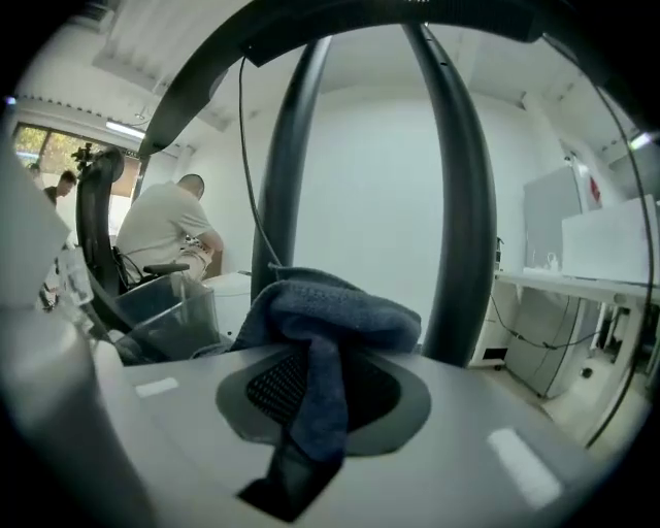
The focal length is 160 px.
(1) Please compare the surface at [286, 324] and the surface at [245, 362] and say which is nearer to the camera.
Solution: The surface at [245, 362].
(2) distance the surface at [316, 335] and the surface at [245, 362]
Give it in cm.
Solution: 4.3 cm.
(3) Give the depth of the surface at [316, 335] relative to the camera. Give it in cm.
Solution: 9.0 cm.
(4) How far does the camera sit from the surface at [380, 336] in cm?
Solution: 8.5 cm.
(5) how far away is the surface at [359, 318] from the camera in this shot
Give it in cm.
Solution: 8.2 cm.
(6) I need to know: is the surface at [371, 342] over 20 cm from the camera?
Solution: No.
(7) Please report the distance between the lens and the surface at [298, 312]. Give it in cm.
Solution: 8.7 cm.
